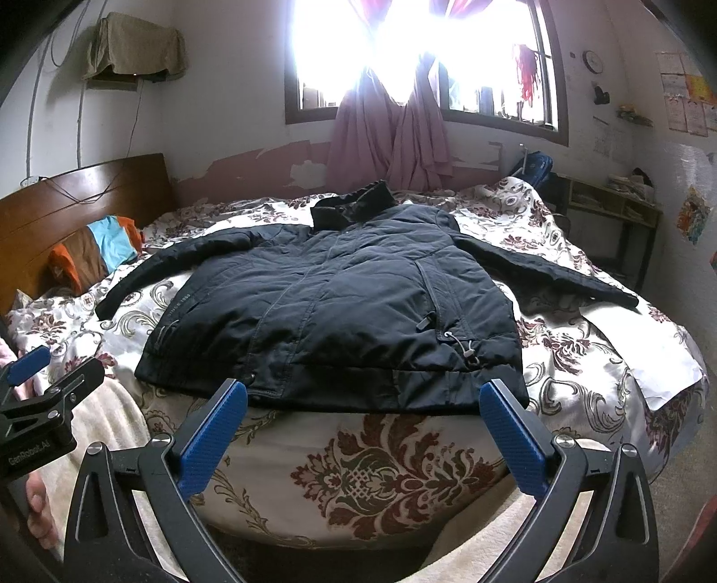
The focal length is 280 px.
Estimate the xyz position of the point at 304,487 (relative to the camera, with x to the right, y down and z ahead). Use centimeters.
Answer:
(-5.3, 17.8, 21.9)

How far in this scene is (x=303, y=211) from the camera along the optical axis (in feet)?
3.11

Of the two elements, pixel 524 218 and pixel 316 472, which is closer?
pixel 316 472

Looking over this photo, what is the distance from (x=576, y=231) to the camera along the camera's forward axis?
1.22 m

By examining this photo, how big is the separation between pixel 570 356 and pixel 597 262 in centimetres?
176.1

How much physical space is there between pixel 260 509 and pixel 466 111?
174.9 centimetres

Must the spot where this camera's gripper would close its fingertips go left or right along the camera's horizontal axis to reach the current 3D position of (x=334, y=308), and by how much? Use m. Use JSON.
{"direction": "left", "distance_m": 0.028}

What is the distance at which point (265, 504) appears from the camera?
0.21 metres

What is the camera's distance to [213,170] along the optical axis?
1.38 metres

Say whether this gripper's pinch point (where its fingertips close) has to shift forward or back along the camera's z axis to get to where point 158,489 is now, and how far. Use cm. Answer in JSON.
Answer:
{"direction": "back", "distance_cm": 8.7}

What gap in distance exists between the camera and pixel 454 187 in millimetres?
1400

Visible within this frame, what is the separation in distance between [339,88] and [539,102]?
1265 millimetres

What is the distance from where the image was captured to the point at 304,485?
0.722ft

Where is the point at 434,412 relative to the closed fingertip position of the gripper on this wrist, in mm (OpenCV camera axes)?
(60, 55, 82)

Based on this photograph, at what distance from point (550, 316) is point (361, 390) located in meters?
0.39

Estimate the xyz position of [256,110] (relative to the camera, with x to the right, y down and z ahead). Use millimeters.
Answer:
(-591, -1086, 1222)

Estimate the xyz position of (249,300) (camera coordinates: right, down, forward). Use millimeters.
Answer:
(-140, -2, 330)

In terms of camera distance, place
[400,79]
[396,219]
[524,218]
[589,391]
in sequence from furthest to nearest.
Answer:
1. [400,79]
2. [524,218]
3. [396,219]
4. [589,391]

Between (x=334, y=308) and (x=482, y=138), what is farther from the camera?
(x=482, y=138)

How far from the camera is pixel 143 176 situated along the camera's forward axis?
3.618 feet

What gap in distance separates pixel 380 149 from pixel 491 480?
1.46 metres

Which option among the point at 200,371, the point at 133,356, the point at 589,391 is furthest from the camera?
the point at 133,356

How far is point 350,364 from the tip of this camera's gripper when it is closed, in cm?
11.4

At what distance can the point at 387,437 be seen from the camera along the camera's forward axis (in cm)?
22.6

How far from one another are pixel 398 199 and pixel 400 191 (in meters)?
0.16

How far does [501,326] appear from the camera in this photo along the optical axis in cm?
25.5

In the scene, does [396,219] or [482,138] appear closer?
[396,219]
